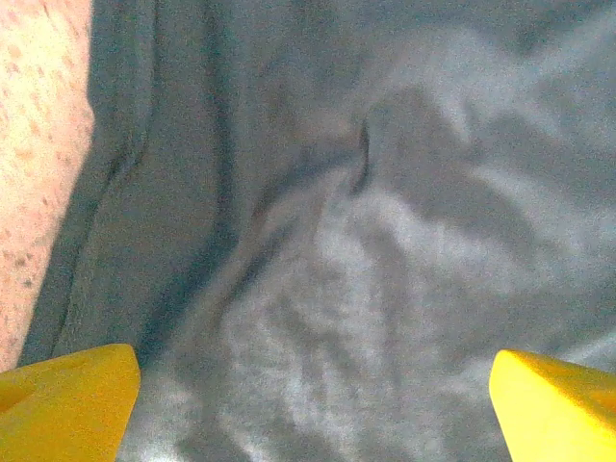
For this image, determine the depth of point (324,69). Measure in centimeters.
16.6 cm
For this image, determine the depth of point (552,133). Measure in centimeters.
20.9 cm
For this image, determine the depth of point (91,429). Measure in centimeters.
7.7 cm
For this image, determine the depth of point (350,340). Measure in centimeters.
18.0 cm
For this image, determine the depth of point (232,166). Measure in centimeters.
15.7 cm
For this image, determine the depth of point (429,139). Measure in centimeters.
18.5 cm
